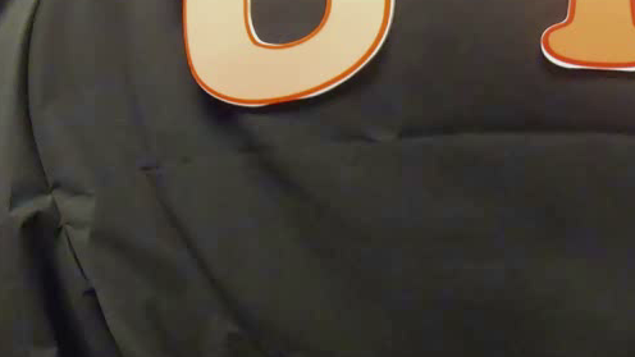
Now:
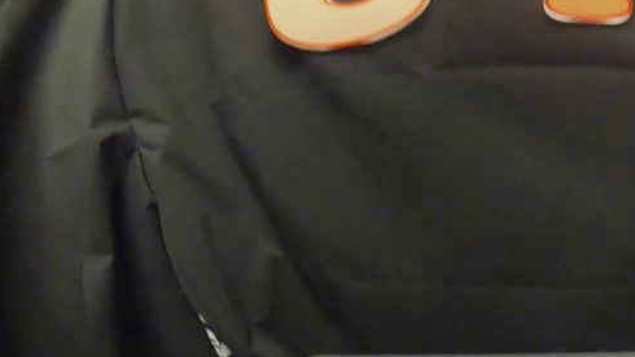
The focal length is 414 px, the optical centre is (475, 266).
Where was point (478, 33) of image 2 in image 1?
[451, 86]
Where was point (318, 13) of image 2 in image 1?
[247, 57]
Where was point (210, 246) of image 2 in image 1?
[160, 329]
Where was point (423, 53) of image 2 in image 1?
[381, 112]
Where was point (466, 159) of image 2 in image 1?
[438, 249]
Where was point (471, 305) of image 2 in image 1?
out of view
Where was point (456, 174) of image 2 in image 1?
[426, 266]
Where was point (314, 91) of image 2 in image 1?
[252, 160]
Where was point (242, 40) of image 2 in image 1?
[167, 91]
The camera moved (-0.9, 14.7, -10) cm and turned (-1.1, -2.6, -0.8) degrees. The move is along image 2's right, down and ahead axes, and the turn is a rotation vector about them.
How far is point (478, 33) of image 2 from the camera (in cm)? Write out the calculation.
Same point in image 1: (451, 86)
Lens distortion: too large to triangulate
Depth by eye ≈ 48.2 cm
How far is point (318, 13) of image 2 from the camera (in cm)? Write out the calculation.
Same point in image 1: (247, 57)
Lens distortion: too large to triangulate
Depth by eye ≈ 47.4 cm
